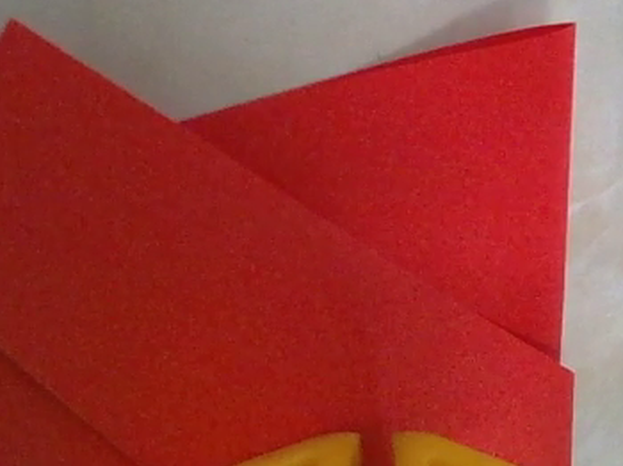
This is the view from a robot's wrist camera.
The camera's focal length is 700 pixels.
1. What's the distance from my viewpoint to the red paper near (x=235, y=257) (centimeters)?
7.3
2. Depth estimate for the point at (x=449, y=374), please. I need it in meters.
0.097
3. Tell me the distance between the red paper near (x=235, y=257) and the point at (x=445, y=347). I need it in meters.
0.036
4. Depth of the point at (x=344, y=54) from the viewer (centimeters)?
7.5
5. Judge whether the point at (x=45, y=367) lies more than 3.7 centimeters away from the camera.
yes
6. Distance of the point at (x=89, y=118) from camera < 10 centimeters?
yes
